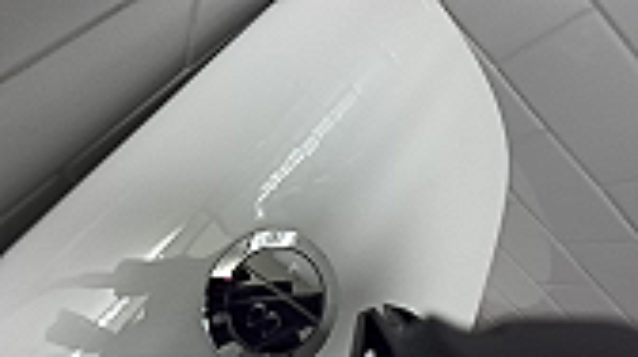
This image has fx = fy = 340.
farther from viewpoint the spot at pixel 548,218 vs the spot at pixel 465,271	The spot at pixel 548,218
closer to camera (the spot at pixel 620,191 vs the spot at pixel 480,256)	The spot at pixel 480,256
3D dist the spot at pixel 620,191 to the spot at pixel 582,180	30 mm
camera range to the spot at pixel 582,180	327 mm
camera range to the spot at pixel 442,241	193 mm
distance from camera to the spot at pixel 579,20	245 mm
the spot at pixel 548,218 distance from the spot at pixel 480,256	244 mm
